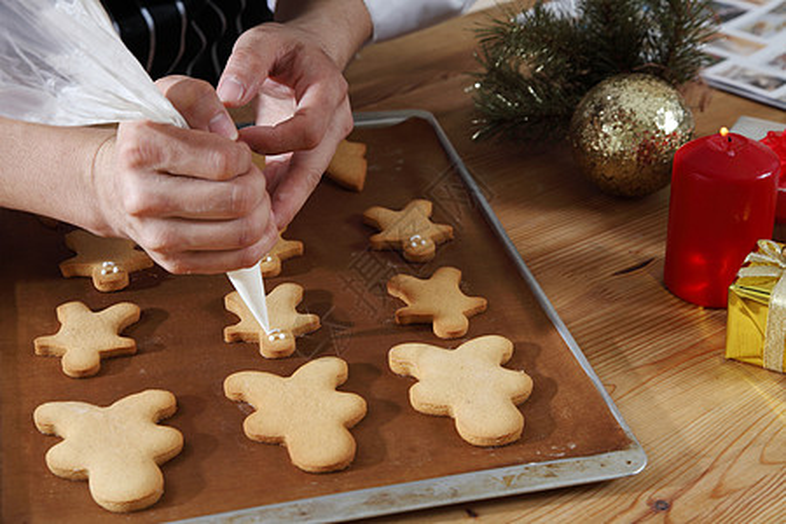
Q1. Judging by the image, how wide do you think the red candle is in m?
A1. 0.06 m

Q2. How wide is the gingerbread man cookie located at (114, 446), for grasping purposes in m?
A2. 0.07 m

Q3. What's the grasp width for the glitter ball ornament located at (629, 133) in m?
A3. 0.08 m

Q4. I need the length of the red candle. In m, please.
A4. 0.10 m

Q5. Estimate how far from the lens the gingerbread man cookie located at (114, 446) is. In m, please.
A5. 0.75 m

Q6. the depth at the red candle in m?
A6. 0.81 m

